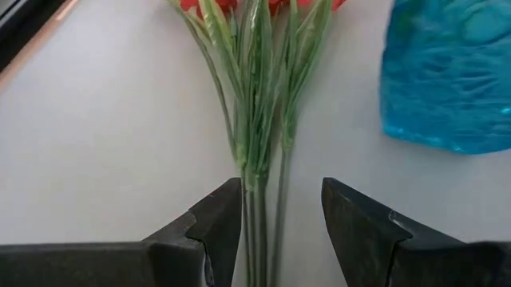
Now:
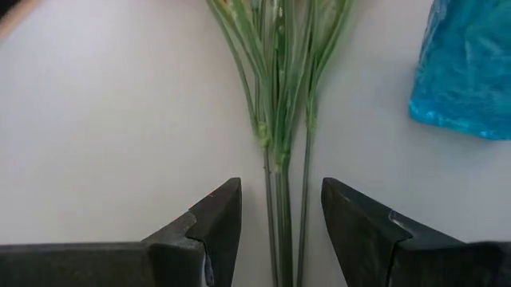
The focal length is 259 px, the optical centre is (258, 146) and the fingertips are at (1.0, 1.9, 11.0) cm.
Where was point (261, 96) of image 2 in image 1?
[239, 117]
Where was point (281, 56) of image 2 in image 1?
[257, 80]
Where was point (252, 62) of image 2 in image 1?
[230, 85]
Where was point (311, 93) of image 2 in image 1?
[287, 115]
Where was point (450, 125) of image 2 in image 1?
[422, 141]
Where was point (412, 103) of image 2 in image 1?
[382, 121]
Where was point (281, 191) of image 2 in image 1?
[257, 205]
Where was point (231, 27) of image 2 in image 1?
[213, 53]
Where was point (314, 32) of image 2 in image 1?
[289, 56]
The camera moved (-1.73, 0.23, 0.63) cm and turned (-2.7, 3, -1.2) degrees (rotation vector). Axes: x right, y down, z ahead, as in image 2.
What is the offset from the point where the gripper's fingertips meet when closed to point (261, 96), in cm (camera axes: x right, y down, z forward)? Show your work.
Match in image 1: (239, 117)
Lens distortion: small
Without the rotation = (239, 117) rotated by (2.7, -3, 1.2) degrees = (226, 104)
Disparity in x = 226 - 261 = -35 px
Pixels from centre = 226 - 258 = -32 px
Depth = (focal length * move right - pixels from centre * move ahead) / disparity = (259 * (-1.73) - (-32) * 0.63) / (-35) = (-448.07 - (-20.16)) / (-35) = -427.91 / (-35) = 12.2 cm
Right of the camera = (x - centre x) * depth / focal length = (261 - 258) * 12.2 / 259 = 0.1 cm
Down from the camera = (y - centre y) * depth / focal length = (96 - 146) * 12.2 / 259 = -2.4 cm
Offset = (right, down, depth) - fingertips = (0.1, -2.4, 12.2) - (1.0, 1.9, 11.0) = (-0.9, -4.3, 1.2) cm
Between the fingers? no
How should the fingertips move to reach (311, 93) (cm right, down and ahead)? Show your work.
Match in image 1: (287, 115)
Lens distortion: small
Without the rotation = (287, 115) rotated by (2.7, -3, 1.2) degrees = (274, 103)
Disparity in x = 274 - 311 = -37 px
Pixels from centre = 274 - 258 = 16 px
Depth = (focal length * move right - pixels from centre * move ahead) / disparity = (259 * (-1.73) - 16 * 0.63) / (-37) = (-448.07 - 10.08) / (-37) = -458.15 / (-37) = 12.4 cm
Right of the camera = (x - centre x) * depth / focal length = (311 - 258) * 12.4 / 259 = 2.5 cm
Down from the camera = (y - centre y) * depth / focal length = (93 - 146) * 12.4 / 259 = -2.5 cm
Offset = (right, down, depth) - fingertips = (2.5, -2.5, 12.4) - (1.0, 1.9, 11.0) = (1.5, -4.4, 1.4) cm
Between the fingers? no
